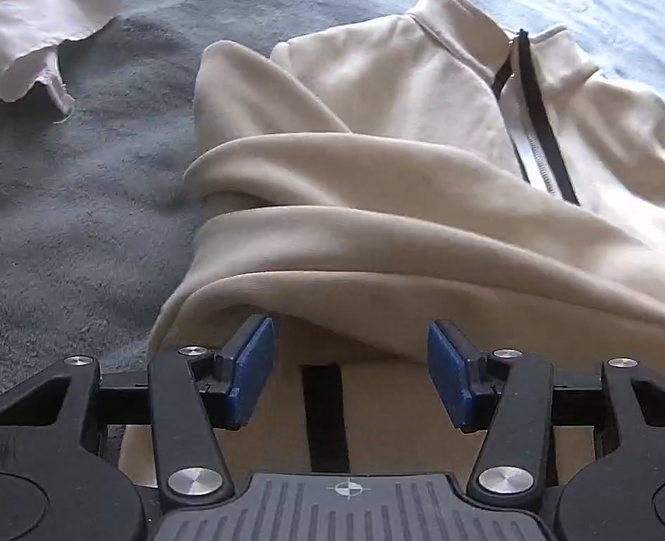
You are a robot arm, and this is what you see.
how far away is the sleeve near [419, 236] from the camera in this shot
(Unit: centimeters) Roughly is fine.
19 cm
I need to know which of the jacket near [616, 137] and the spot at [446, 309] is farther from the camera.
the jacket near [616, 137]
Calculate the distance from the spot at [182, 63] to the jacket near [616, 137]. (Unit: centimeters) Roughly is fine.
34 cm
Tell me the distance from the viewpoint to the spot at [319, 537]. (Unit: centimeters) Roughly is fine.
6 cm
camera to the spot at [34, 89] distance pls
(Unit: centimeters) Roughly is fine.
26 cm
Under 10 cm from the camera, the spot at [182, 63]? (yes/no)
no
